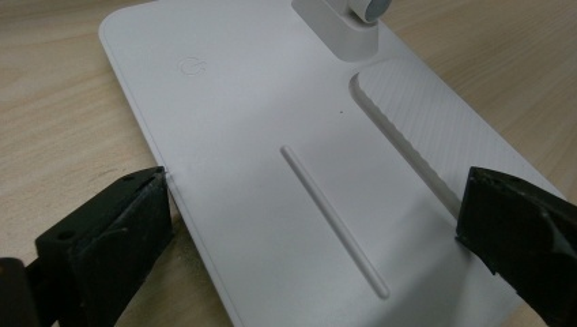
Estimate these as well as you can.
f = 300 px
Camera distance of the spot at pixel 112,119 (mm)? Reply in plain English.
Its depth is about 113 millimeters.
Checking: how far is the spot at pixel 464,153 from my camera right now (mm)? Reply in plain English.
The camera is 108 millimeters from the spot at pixel 464,153.
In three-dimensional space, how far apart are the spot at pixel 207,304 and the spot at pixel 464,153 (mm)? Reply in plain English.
approx 102 millimeters
